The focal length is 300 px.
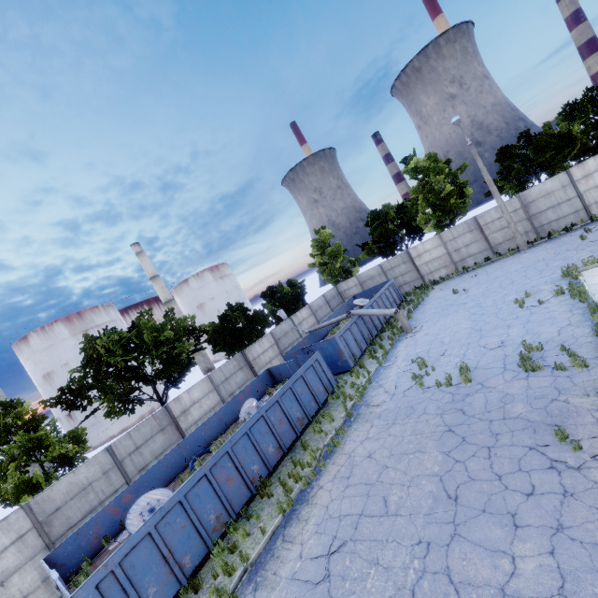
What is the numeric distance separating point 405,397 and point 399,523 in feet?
17.5

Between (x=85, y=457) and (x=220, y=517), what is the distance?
1269cm

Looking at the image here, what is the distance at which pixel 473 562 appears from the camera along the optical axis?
5.43 metres

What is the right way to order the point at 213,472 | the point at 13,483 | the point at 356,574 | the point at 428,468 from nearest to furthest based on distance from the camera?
the point at 356,574 → the point at 428,468 → the point at 213,472 → the point at 13,483

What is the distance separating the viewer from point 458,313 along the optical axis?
17.0 metres

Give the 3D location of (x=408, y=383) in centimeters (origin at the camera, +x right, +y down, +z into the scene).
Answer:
(458, 353, 1247)

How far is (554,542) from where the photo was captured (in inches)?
200

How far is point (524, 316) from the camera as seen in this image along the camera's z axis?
1275 centimetres

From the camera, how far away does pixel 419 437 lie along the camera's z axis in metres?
9.20

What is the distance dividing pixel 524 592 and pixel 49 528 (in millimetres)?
15518

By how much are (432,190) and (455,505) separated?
2538 cm

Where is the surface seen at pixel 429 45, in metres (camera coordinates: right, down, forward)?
(34.33, -66.81, 78.75)

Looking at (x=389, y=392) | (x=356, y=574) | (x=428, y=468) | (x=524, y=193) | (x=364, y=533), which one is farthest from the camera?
(x=524, y=193)

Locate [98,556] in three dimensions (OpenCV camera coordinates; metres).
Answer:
(-6.85, 8.80, 10.23)

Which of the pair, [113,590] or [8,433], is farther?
[8,433]

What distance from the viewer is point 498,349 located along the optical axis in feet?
37.4

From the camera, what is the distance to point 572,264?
1405 cm

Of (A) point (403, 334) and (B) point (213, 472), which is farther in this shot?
(A) point (403, 334)

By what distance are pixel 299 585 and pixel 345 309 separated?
21.3 metres

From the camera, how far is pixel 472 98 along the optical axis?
79.2 metres

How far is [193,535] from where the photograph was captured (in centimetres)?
888

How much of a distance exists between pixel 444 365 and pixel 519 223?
16.5m

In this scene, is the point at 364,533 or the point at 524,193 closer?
the point at 364,533
